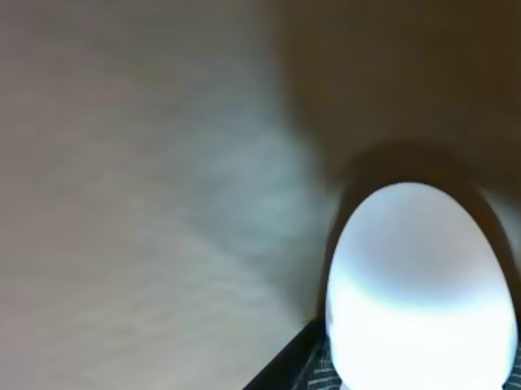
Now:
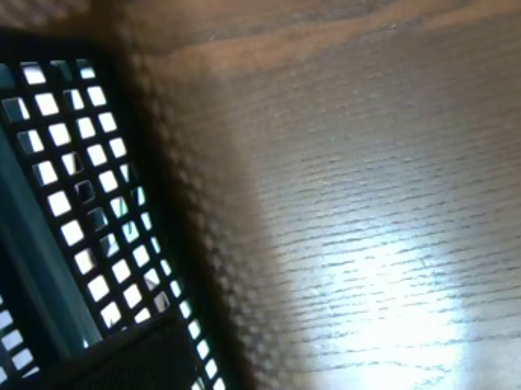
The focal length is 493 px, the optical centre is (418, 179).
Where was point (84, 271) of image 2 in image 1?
out of view
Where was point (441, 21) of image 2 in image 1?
out of view
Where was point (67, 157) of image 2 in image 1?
out of view
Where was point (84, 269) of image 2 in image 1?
out of view
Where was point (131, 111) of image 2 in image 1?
out of view
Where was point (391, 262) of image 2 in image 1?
out of view
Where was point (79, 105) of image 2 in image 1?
out of view
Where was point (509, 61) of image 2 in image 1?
out of view
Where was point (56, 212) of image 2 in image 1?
out of view
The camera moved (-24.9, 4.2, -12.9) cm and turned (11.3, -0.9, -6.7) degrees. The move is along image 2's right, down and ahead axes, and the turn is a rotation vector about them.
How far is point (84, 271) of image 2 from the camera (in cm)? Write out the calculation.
Match in image 1: out of view, so can't triangulate
Depth: about 18.7 cm
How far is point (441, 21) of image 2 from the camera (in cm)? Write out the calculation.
Match in image 1: out of view, so can't triangulate
Depth: about 21.9 cm
